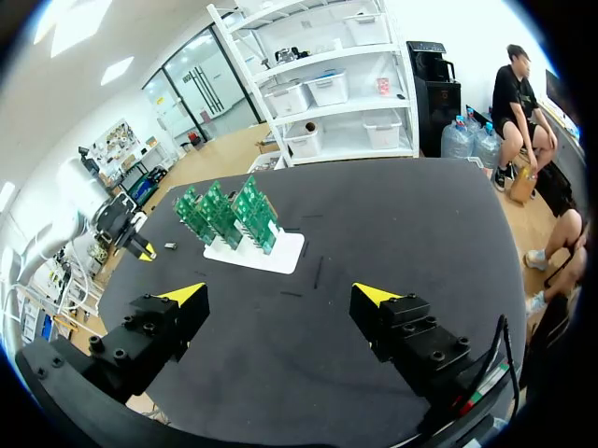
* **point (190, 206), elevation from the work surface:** 5 inches
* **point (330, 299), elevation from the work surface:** 0 inches
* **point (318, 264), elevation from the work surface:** 0 inches
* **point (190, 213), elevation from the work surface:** 4 inches
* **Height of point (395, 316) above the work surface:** 8 inches
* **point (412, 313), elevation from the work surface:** 7 inches
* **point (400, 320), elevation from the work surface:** 7 inches
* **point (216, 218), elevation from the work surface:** 4 inches
